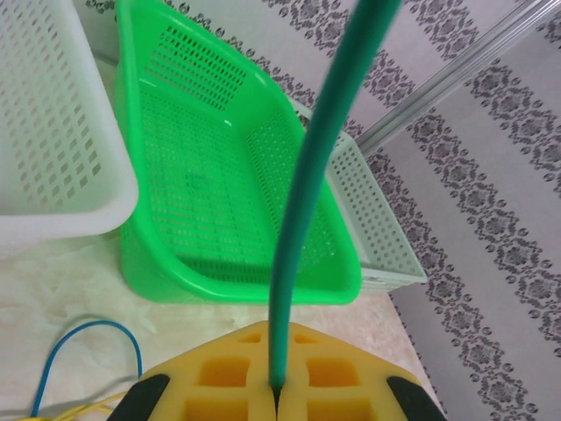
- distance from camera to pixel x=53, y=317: 239 mm
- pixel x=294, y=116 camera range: 509 mm
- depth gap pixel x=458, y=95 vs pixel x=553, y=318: 159 mm
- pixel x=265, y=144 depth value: 514 mm
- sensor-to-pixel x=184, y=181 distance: 407 mm
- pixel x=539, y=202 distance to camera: 562 mm
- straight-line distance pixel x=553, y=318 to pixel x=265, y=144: 515 mm
